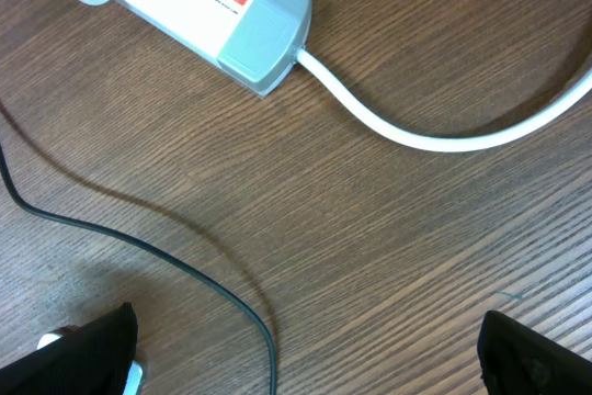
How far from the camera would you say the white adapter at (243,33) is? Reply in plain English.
Looks like 19.7 centimeters.
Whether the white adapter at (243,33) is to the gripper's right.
No.
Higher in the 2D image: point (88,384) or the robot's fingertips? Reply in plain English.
In the 2D image, the robot's fingertips appear higher than point (88,384).
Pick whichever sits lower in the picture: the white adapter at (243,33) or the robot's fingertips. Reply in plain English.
The robot's fingertips are lower in the picture.
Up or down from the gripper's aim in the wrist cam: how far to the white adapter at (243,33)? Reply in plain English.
7.2 centimeters up in the wrist view.
